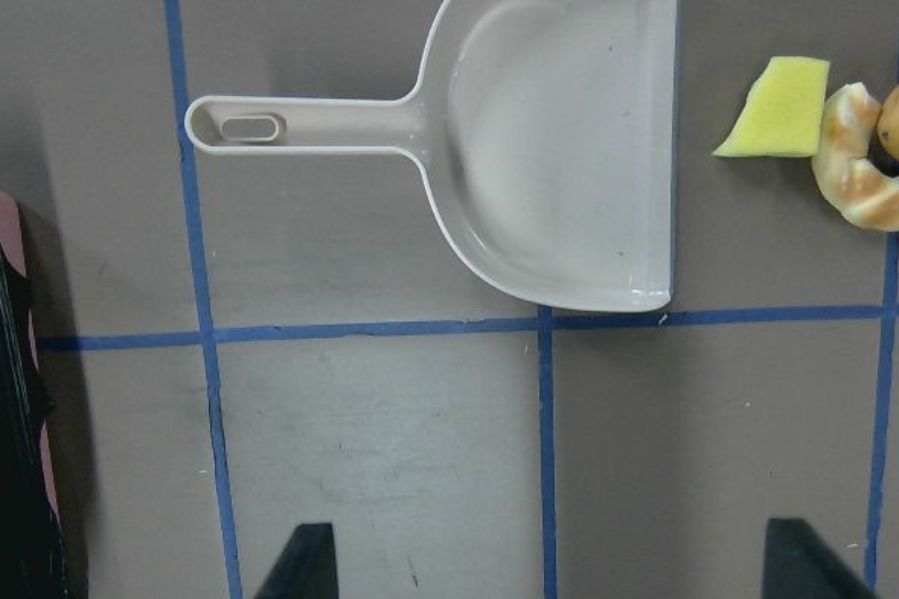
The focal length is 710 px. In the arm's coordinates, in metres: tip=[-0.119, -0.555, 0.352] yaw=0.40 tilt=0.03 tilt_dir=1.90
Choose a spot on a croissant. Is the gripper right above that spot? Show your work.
Croissant: pixel (873, 198)
Going straight down, the gripper lands at: (524, 327)
Error right in the image: about 0.223 m
Error up in the image: about 0.084 m
Image right, in the arm's axes = (cos(yaw), sin(yaw)) = (cos(0.40), sin(0.40)) = (0.921, 0.389)
Image up, in the arm's axes = (-sin(yaw), cos(yaw)) = (-0.389, 0.921)
Move = error right * image right + error up * image up = 0.223 * (0.921, 0.389) + 0.084 * (-0.389, 0.921) = (0.173, 0.164) m
Target = tip + move = (-0.119, -0.555) + (0.173, 0.164) = (0.054, -0.391) m
Distance to move = sqrt(0.173^2 + 0.164^2) = 0.238 m
Lined up (within 0.02 m)? 0.238 >= 0.02, so no
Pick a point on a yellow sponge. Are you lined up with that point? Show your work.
Yellow sponge: pixel (779, 122)
Going straight down, the gripper lands at: (524, 327)
Error right in the image: about 0.158 m
Error up in the image: about 0.130 m
Image right, in the arm's axes = (cos(yaw), sin(yaw)) = (cos(0.40), sin(0.40)) = (0.921, 0.389)
Image up, in the arm's axes = (-sin(yaw), cos(yaw)) = (-0.389, 0.921)
Move = error right * image right + error up * image up = 0.158 * (0.921, 0.389) + 0.130 * (-0.389, 0.921) = (0.095, 0.181) m
Target = tip + move = (-0.119, -0.555) + (0.095, 0.181) = (-0.024, -0.374) m
Distance to move = sqrt(0.095^2 + 0.181^2) = 0.204 m
Lined up (within 0.02 m)? 0.204 >= 0.02, so no
